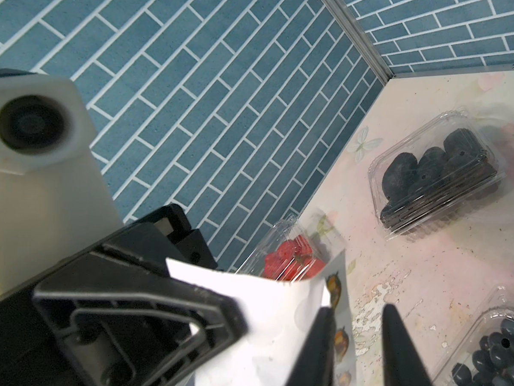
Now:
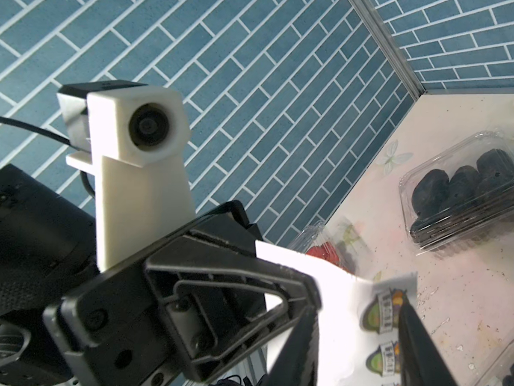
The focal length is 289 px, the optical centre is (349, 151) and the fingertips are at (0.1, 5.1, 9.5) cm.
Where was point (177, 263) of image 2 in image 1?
[73, 289]
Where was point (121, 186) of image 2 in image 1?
[0, 199]
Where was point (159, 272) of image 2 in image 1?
[51, 300]
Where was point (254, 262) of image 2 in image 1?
[166, 283]
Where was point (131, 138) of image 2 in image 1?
[2, 140]
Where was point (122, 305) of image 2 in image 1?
[2, 343]
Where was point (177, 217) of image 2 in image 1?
[94, 229]
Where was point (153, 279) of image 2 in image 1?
[45, 309]
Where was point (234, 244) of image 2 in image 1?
[149, 260]
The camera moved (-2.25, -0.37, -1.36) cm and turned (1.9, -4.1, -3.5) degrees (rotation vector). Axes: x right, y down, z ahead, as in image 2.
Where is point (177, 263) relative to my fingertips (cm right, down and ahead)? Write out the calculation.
Match in image 1: (73, 289)
Lens distortion: small
Without the rotation = (73, 289) rotated by (-1.9, 4.1, 3.5) degrees = (99, 276)
Parallax in x = 99 - 177 = -78 px
Pixels from centre = 99 - 349 = -250 px
Depth = (focal length * move right - pixels from centre * move ahead) / parallax = (289 * (-2.25) - (-250) * (-1.36)) / (-78) = (-650.25 - 340) / (-78) = -990.25 / (-78) = 12.7 cm
Right of the camera: about -7.6 cm
Down from the camera: about 4.6 cm
From the fingertips = (right, down, depth) - fingertips = (-7.6, 4.6, 12.7) - (0.1, 5.1, 9.5) = (-7.7, -0.5, 3.2) cm
Would the fingertips close on that exact spot? no
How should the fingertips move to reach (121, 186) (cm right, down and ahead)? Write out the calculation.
Match in image 1: (0, 199)
Lens distortion: small
Without the rotation = (0, 199) rotated by (-1.9, 4.1, 3.5) degrees = (43, 185)
Parallax in x = 43 - 121 = -78 px
Pixels from centre = 43 - 349 = -306 px
Depth = (focal length * move right - pixels from centre * move ahead) / parallax = (289 * (-2.25) - (-306) * (-1.36)) / (-78) = (-650.25 - 416.16) / (-78) = -1066.41 / (-78) = 13.7 cm
Right of the camera: about -10.9 cm
Down from the camera: about 1.5 cm
From the fingertips = (right, down, depth) - fingertips = (-10.9, 1.5, 13.7) - (0.1, 5.1, 9.5) = (-11.0, -3.6, 4.2) cm
Would the fingertips close on that exact spot? no
